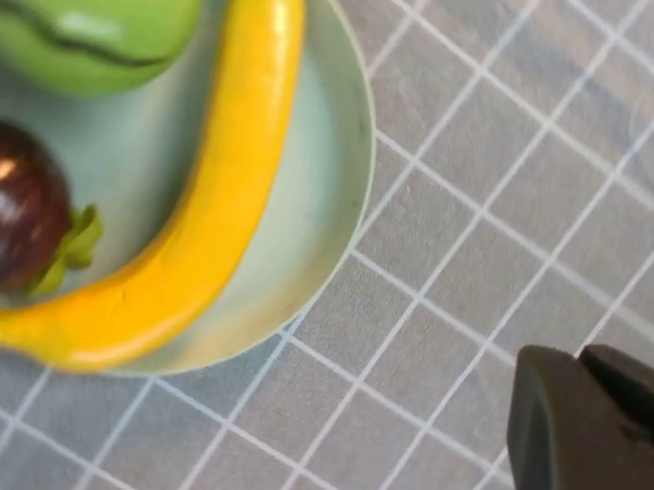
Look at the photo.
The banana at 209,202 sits 10 in from the camera.
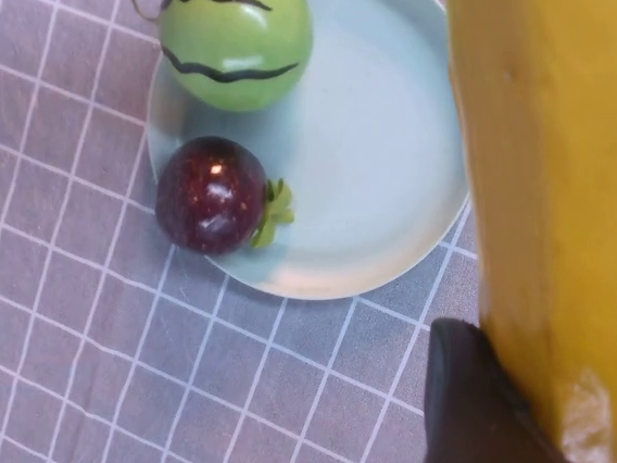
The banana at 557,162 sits 3 in from the camera.
